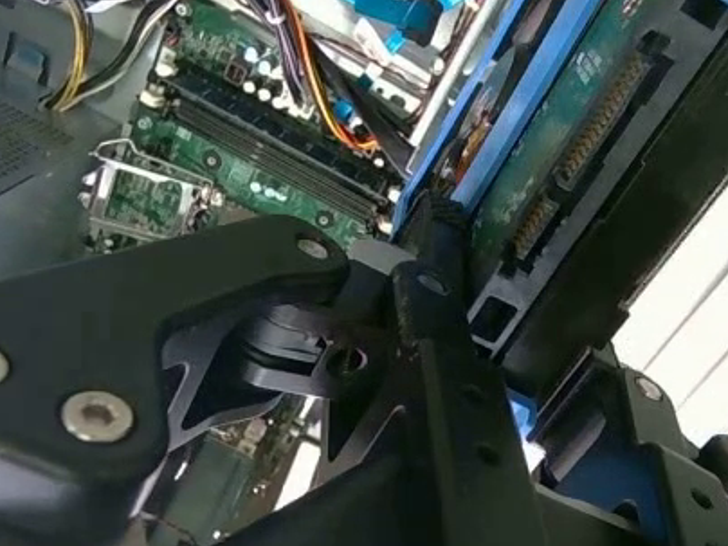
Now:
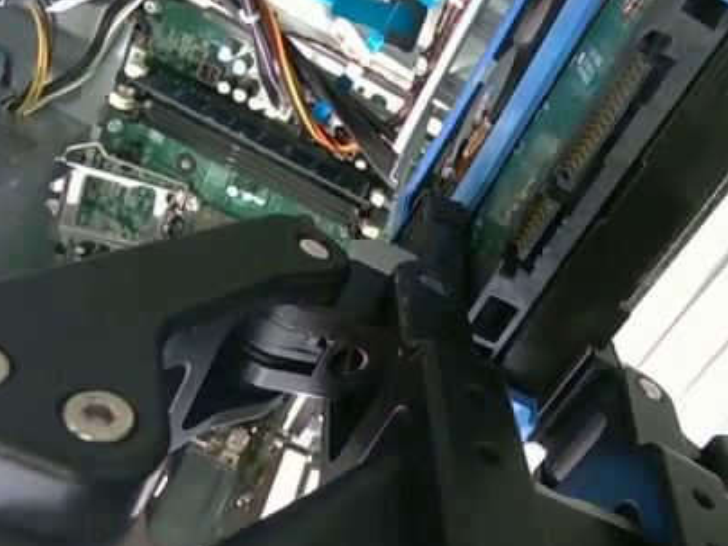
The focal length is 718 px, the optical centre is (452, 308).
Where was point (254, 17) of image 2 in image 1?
[280, 18]
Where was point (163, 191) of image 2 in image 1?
[189, 187]
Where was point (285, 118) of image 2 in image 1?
[307, 116]
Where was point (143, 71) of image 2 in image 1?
[173, 70]
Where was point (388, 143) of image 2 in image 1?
[406, 140]
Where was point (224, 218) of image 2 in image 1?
[247, 214]
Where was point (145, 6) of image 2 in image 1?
[176, 9]
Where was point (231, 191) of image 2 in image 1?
[254, 187]
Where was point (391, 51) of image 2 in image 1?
[409, 51]
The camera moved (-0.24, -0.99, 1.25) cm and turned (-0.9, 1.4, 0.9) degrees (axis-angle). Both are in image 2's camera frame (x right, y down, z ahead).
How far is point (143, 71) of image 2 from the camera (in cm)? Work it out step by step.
Match in image 1: (173, 70)
Lens distortion: small
With the camera's turn undone = (173, 70) rotated by (0.9, -1.4, -0.9) degrees = (147, 60)
Shift in y = 60 − 71 = -11 px
Pixels from centre = 60 − 308 = -248 px
Depth = (focal length × move down − pixels from centre × move ahead) / shift = (718 × (-0.99) − (-248) × 1.25) / (-11) = (-710.82 − (-310)) / (-11) = -400.82 / (-11) = 36.4 cm
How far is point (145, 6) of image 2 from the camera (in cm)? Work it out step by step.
Match in image 1: (176, 9)
Lens distortion: small
With the camera's turn undone = (176, 9) rotated by (0.9, -1.4, -0.9) degrees = (149, -3)
Shift in y = -3 − 6 = -9 px, too small to triangulate
Depth by eye ≈ 36.8 cm
